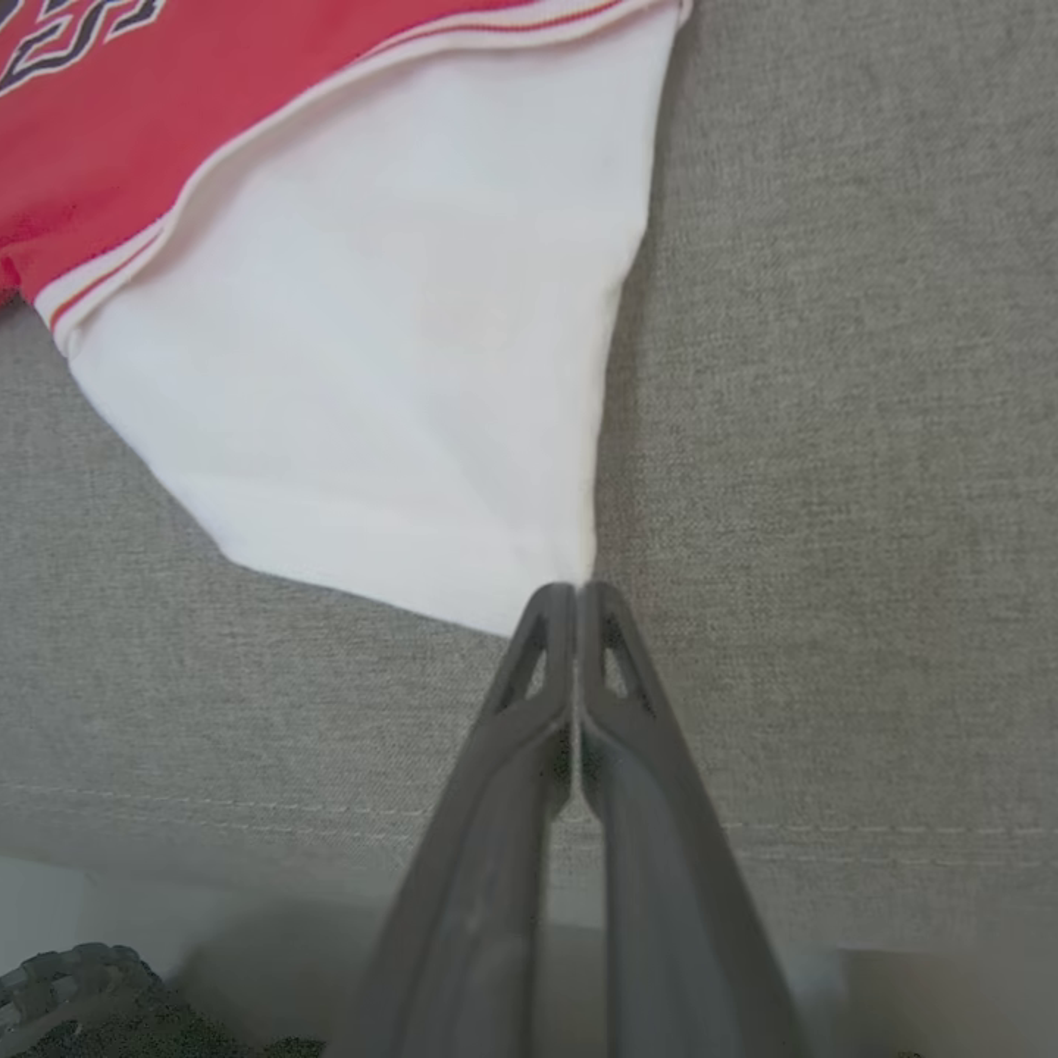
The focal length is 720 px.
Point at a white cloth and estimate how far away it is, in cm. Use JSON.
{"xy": [343, 354], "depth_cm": 14.7}
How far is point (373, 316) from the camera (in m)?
0.146
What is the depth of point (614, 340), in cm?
13.5
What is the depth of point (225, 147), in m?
0.154
